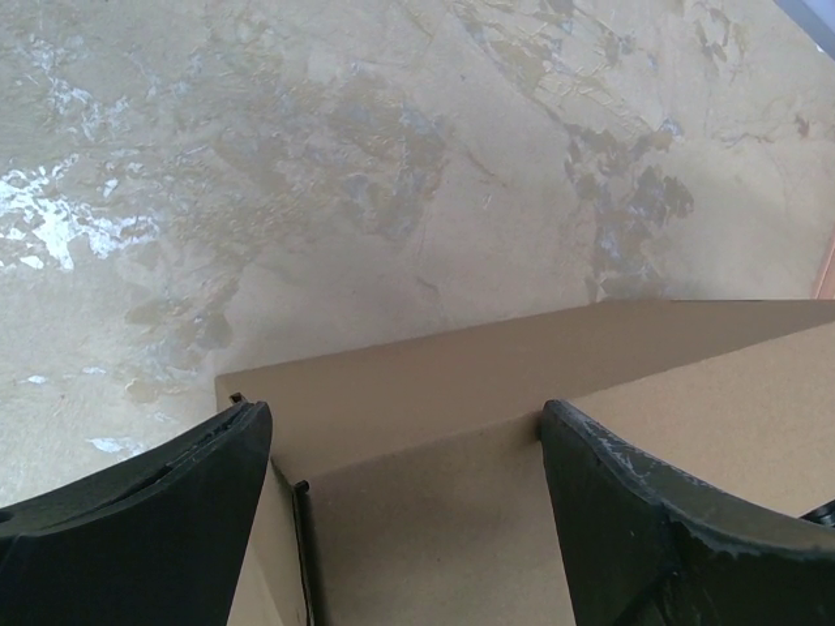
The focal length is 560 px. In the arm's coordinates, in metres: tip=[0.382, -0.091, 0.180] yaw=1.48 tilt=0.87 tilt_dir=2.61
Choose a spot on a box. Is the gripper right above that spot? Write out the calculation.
Box: pixel (767, 391)
Going straight down, the gripper lands at: (273, 346)
Offset right in the picture ~ 0.123 m
Offset up in the picture ~ -0.002 m
Picture right, in the arm's axes = (cos(yaw), sin(yaw)) = (cos(1.48), sin(1.48)) = (0.091, 0.996)
Picture up, in the arm's axes = (-sin(yaw), cos(yaw)) = (-0.996, 0.091)
Move = offset right * picture right + offset up * picture up = 0.123 * (0.091, 0.996) + (-0.002) * (-0.996, 0.091) = (0.013, 0.122) m
Target = tip + move = (0.382, -0.091) + (0.013, 0.122) = (0.395, 0.031) m
Length of the move = sqrt(0.013**2 + 0.122**2) = 0.123 m
Lined up (within 0.02 m)? 0.123 >= 0.02, so no
